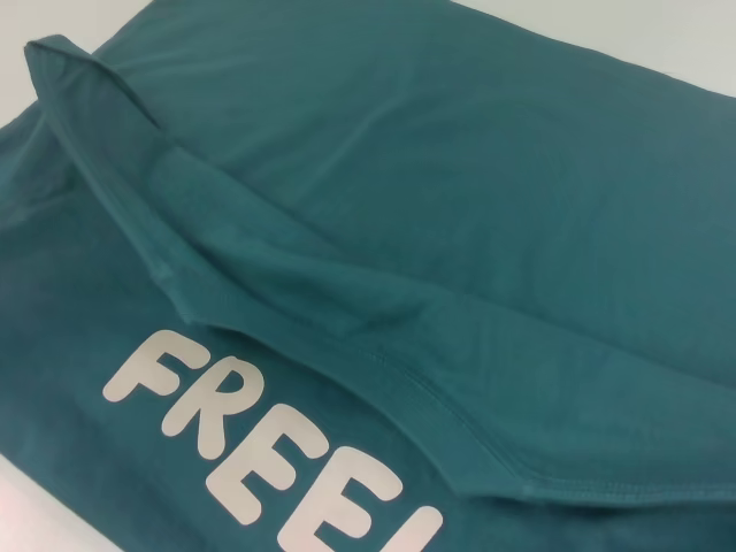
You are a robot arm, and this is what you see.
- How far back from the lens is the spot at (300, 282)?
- 37.7 centimetres.
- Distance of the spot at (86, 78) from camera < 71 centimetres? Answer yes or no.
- Yes.
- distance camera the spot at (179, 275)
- 37.8 centimetres.
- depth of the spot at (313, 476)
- 31.5 centimetres.
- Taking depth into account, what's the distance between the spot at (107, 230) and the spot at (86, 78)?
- 11.7 centimetres.
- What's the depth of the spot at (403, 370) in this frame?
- 34.1 centimetres.
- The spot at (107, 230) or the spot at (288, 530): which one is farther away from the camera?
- The spot at (107, 230).
